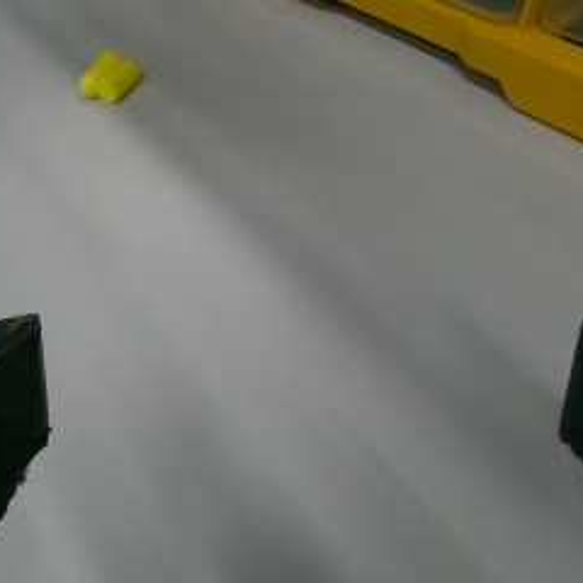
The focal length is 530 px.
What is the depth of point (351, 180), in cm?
19.7
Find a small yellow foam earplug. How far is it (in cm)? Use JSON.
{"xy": [112, 76], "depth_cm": 24.5}
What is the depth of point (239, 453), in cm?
14.1
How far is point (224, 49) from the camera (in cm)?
26.3
